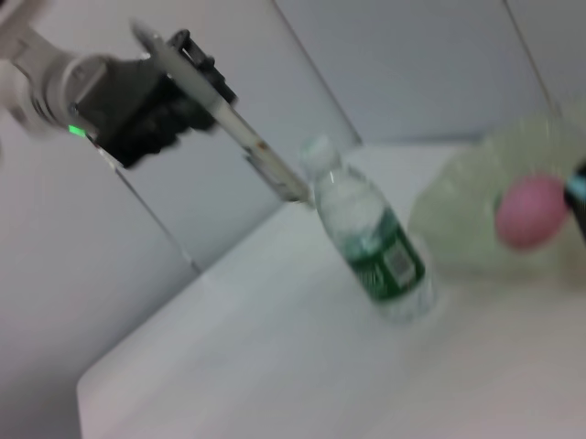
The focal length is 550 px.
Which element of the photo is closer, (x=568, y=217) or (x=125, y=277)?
(x=568, y=217)

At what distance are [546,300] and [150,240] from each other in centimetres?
61.5

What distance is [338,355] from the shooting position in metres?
0.517

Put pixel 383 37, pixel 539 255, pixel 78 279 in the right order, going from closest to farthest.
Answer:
pixel 539 255
pixel 383 37
pixel 78 279

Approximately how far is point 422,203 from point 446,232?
0.043m

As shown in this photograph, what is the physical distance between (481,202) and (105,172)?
1.793 feet

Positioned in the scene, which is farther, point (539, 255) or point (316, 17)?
point (316, 17)

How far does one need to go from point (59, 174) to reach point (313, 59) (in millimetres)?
425

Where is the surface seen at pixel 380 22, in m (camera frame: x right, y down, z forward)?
(0.104, -0.254, 0.713)

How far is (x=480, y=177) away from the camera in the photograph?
0.560 m

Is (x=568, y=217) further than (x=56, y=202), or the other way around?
(x=56, y=202)

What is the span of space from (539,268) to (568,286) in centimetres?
2.5

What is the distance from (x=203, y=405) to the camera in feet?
1.897

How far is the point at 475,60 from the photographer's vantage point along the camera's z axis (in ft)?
2.071

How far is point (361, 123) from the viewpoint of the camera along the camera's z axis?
921 millimetres

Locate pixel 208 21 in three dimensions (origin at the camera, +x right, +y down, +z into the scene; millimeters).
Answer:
(-138, -303, 846)

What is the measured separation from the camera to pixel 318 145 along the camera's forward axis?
0.447 meters

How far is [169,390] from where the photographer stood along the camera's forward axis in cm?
64.5

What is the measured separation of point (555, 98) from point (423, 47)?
175 millimetres

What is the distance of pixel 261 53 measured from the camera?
88.2cm

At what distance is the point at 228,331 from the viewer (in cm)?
68.4

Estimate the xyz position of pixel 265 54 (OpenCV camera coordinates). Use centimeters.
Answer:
(-5.3, -26.5, 88.5)

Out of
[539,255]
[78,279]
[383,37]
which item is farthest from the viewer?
[78,279]
